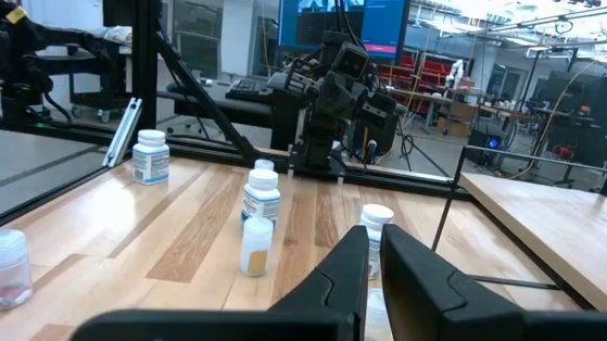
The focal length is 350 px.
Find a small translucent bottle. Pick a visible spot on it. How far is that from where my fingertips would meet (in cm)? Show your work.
Where the fingertips would meet: pixel (375, 240), depth ≈ 10.9 cm
Small translucent bottle: pixel (10, 268), depth ≈ 27.2 cm
Forward = object depth - fingertip depth = 27.2 - 10.9 = 16.3 cm
Right of the fingertips ≈ -26.8 cm
Down from the fingertips ≈ 5.1 cm
Straight-line distance = √(forward² + right² + down²) = √(16.3² + (-26.8)² + 5.1²) = 31.8 cm
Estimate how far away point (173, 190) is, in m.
0.507
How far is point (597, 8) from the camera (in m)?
3.739
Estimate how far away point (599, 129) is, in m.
3.325
